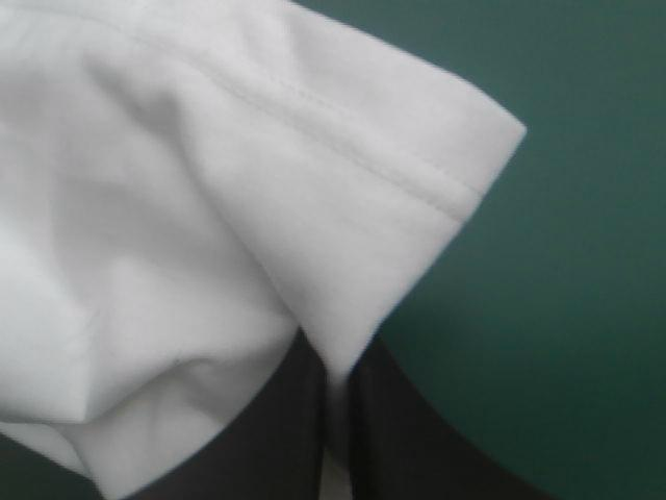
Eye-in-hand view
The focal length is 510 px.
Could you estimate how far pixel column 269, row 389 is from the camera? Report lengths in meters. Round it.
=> 0.09m or so.
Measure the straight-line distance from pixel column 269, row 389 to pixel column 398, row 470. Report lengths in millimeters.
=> About 30mm.
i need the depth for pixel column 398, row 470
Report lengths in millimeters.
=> Roughly 65mm.
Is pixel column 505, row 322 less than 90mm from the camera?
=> no
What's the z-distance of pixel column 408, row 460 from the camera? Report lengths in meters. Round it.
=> 0.07m from the camera.
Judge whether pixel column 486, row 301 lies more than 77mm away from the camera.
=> yes
